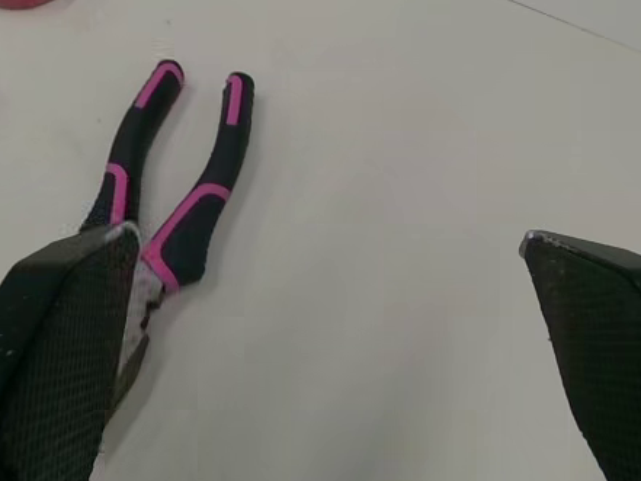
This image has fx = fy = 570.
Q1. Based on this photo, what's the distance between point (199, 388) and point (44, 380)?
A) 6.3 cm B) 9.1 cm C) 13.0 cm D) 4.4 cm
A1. C

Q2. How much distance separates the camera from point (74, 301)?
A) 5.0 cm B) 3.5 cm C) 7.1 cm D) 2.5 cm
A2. C

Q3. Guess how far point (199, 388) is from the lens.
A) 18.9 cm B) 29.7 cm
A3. A

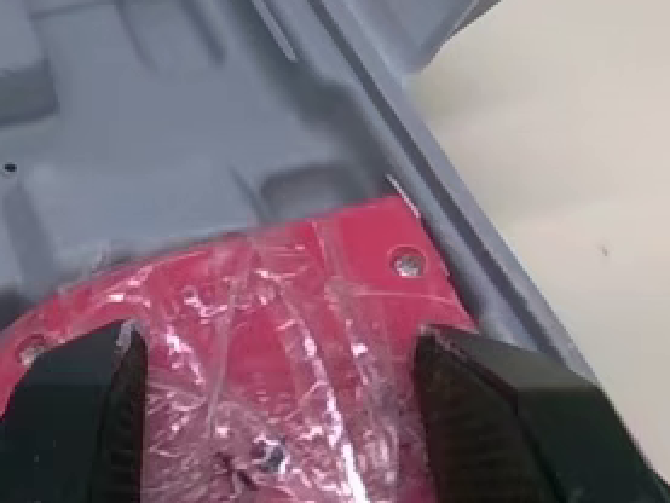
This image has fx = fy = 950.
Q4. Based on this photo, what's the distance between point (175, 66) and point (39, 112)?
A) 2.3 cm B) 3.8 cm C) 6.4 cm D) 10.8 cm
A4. A

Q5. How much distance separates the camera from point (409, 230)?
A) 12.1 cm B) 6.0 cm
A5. A

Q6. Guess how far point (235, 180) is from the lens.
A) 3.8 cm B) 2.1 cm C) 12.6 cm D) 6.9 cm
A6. C

